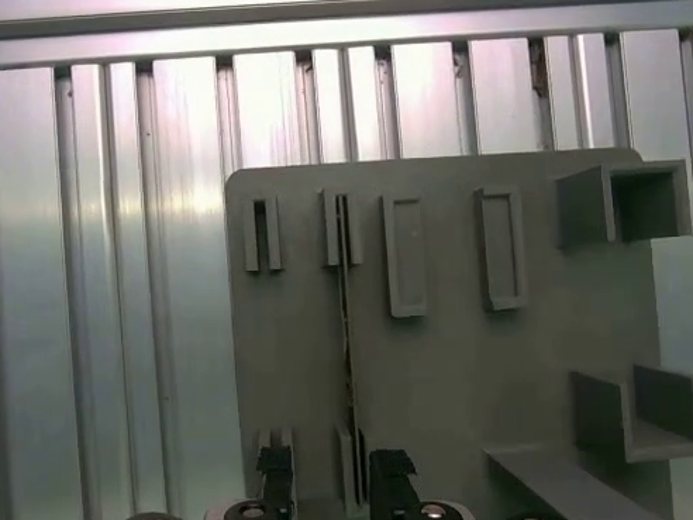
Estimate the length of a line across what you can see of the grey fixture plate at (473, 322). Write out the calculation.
Physical size ≈ 20.5 cm
Edge pixels: (236, 355), (656, 331)
Size in pixels = sqrt((656 - 236)^2 + (355 - 331)^2) = 421 px
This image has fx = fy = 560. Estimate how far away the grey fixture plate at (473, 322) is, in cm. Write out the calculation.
Depth = focal length * physical size / size in pixels = 560 * 20.5 / 421 = 27.3 cm
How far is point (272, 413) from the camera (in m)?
0.264
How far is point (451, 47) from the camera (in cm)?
28.2
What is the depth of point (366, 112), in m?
0.278
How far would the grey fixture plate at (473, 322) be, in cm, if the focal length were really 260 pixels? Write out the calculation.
Depth = focal length * physical size / size in pixels = 260 * 20.5 / 421 = 12.7 cm
